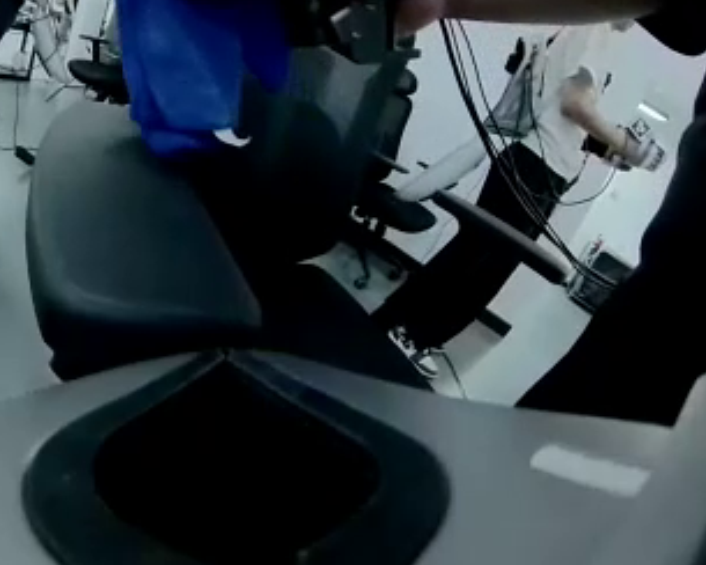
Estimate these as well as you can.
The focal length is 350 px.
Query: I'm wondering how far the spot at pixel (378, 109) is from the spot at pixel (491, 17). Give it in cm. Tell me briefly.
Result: Between the spot at pixel (491, 17) and the spot at pixel (378, 109), the distance is 42.7 cm.
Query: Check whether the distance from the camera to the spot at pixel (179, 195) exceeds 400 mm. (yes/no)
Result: No.
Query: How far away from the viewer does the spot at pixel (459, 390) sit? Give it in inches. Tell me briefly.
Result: Measured from the camera, the spot at pixel (459, 390) is 71.2 in away.
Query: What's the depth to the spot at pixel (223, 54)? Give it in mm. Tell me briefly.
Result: From the viewpoint of this photo, the spot at pixel (223, 54) is 183 mm away.
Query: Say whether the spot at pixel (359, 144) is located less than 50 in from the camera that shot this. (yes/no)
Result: Yes.
